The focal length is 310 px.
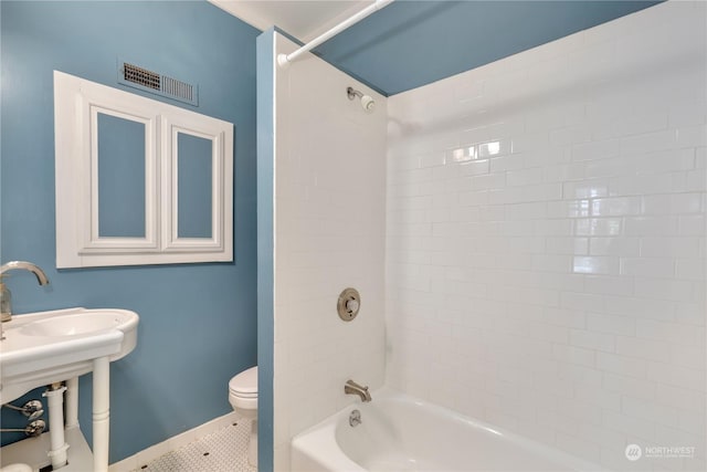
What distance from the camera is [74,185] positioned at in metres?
1.50

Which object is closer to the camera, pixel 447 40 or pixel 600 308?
pixel 600 308

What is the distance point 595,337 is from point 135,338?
2.03 metres

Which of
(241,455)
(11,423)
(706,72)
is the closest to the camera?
(706,72)

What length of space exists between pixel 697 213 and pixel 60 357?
2303mm

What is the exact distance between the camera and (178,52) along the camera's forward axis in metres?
1.88

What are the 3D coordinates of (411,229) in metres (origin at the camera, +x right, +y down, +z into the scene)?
(0.35, -0.04, 1.87)

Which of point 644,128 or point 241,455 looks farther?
point 241,455

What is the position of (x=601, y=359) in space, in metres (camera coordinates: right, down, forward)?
(1.05, 0.52, 1.32)

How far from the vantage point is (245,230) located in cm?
225

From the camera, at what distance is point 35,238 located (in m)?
1.42

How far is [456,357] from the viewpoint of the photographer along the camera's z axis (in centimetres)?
170

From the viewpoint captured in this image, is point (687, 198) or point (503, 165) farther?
point (503, 165)

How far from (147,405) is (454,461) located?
172cm

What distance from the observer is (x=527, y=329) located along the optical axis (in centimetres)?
149

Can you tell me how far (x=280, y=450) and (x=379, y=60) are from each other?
223 cm

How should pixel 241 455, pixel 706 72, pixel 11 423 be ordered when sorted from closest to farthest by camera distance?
pixel 706 72 < pixel 11 423 < pixel 241 455

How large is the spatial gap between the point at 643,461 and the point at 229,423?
7.35ft

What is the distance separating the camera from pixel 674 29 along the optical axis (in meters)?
1.18

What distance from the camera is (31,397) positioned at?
1.41 metres

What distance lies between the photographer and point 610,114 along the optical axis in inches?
51.2

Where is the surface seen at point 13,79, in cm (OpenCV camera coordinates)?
(-147, -68, 135)

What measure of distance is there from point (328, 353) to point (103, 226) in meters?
1.33
